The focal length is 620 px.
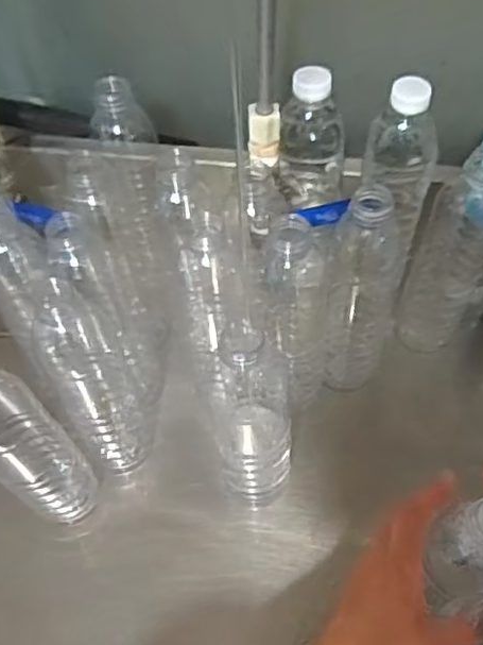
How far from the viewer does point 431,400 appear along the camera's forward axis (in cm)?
77.9

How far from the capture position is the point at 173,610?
0.465 metres

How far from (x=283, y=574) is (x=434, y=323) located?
0.953 ft

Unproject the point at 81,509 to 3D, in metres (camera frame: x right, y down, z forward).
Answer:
(-0.143, 0.169, 0.530)

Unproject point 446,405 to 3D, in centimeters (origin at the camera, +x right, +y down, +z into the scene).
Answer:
(26.3, 11.1, 77.6)

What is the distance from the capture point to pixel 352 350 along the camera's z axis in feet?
1.882

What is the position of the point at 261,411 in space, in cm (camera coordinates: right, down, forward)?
(1.7, 7.7, 50.1)

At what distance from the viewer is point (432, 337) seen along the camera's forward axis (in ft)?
2.047

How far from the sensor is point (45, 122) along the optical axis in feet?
2.296

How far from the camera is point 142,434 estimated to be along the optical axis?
1.887 ft

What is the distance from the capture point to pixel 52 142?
70.2 centimetres

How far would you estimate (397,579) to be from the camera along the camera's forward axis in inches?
13.55

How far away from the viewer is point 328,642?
344 millimetres

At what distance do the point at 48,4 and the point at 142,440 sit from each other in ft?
1.432
